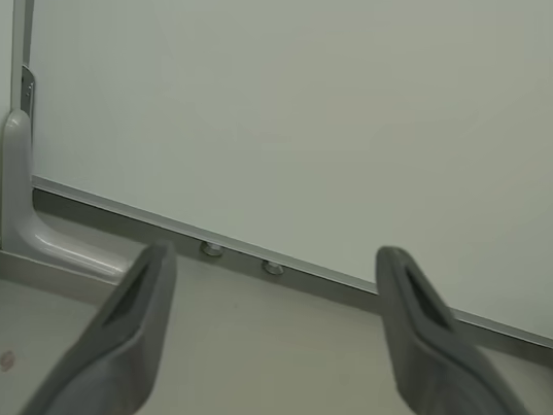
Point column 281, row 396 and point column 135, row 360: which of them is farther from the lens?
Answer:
Point column 281, row 396
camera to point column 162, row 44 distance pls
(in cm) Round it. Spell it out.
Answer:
Fifty-eight centimetres
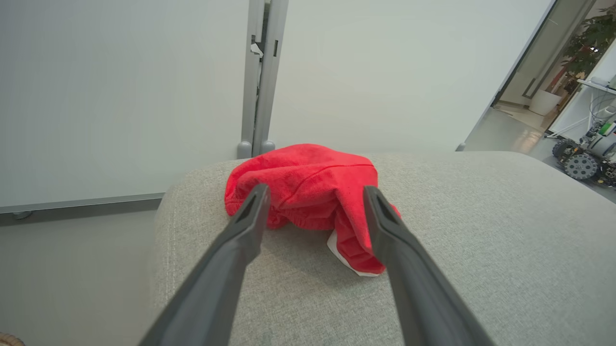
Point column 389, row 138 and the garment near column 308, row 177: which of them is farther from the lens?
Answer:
Point column 389, row 138
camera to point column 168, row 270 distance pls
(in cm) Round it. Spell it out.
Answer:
Twenty-four centimetres
